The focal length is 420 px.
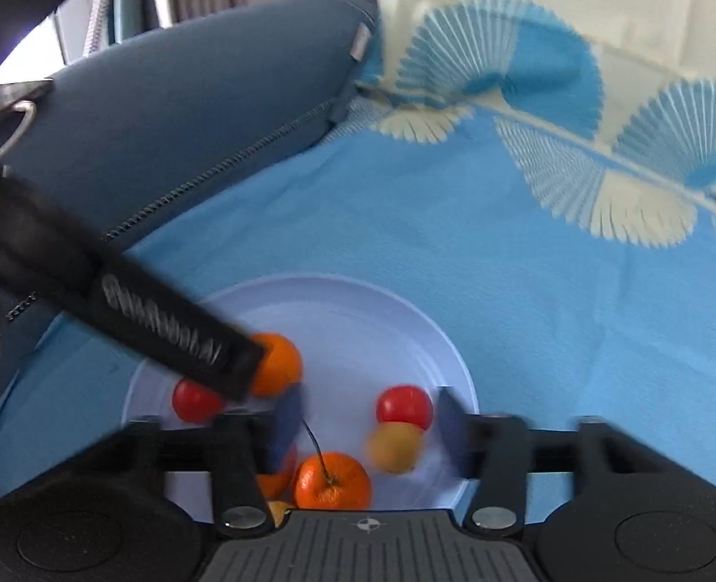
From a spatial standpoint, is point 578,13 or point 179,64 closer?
point 179,64

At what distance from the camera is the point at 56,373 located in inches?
9.91

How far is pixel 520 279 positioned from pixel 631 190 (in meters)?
0.212

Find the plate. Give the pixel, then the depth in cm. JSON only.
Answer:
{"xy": [375, 311], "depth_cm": 27.3}

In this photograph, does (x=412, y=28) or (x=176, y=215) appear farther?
(x=412, y=28)

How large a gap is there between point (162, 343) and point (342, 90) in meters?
0.480

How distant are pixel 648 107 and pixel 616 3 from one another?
128 mm

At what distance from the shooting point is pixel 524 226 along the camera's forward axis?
0.357 m

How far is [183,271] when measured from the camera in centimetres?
32.6

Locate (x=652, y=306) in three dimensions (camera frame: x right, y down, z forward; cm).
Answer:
(24.3, 1.2, 29.1)

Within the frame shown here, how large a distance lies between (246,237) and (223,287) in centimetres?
5.9

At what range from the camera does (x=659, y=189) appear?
391 mm

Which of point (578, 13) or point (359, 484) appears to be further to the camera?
point (578, 13)

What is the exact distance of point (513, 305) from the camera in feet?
0.977

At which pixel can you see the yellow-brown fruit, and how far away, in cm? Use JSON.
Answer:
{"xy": [394, 446], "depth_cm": 19.2}

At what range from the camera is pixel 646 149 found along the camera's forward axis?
0.397 meters

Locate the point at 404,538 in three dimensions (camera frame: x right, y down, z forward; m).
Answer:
(0.006, 0.035, 0.053)

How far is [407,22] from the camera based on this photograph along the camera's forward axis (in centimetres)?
45.5

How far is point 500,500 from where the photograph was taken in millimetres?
61
